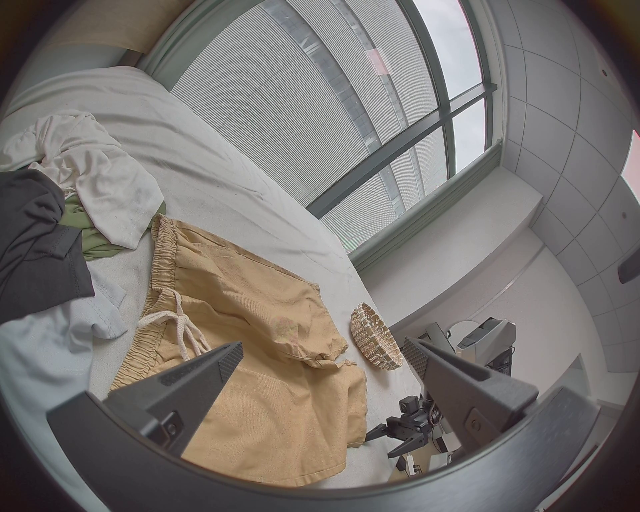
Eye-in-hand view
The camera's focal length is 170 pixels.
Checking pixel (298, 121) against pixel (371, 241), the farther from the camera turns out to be pixel (371, 241).
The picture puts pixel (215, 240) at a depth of 308 mm.
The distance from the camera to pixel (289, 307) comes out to 377 mm.
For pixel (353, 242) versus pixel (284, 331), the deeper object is pixel (353, 242).
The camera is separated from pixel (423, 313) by 2193 mm.
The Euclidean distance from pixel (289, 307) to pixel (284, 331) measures 121 mm.
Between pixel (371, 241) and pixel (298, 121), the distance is 1388 mm.
